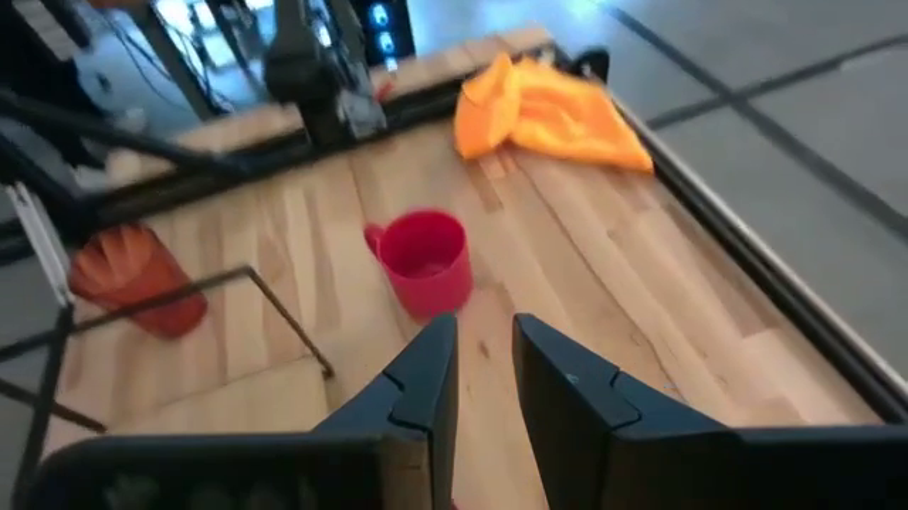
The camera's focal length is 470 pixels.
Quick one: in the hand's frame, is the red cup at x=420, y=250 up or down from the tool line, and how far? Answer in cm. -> It's 11.6 centimeters down in the gripper's frame.
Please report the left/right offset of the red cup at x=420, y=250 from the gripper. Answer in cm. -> 4.5 centimeters to the left, more or less.
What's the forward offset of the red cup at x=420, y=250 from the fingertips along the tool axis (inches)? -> About 14.6 inches along the axis.
